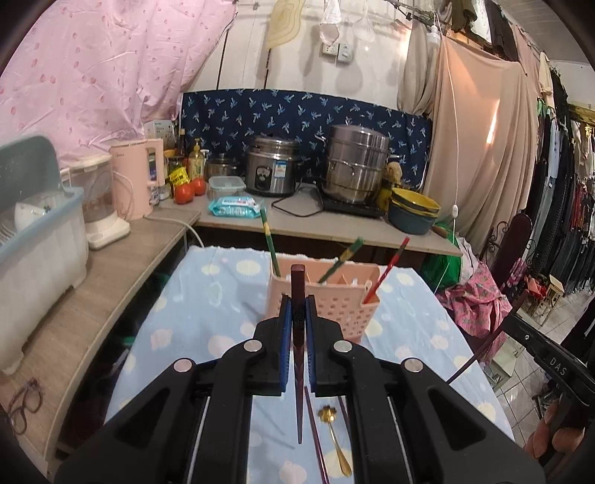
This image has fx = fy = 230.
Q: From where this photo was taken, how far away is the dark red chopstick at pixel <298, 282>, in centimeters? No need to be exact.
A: About 12 cm.
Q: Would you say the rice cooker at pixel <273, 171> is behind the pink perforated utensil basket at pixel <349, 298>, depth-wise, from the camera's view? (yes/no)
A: Yes.
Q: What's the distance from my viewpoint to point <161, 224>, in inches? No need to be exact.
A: About 23 in.
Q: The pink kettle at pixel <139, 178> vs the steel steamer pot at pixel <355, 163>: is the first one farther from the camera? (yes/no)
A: No.
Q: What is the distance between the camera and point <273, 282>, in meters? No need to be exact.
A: About 0.31 m.
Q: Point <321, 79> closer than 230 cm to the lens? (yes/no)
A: Yes.
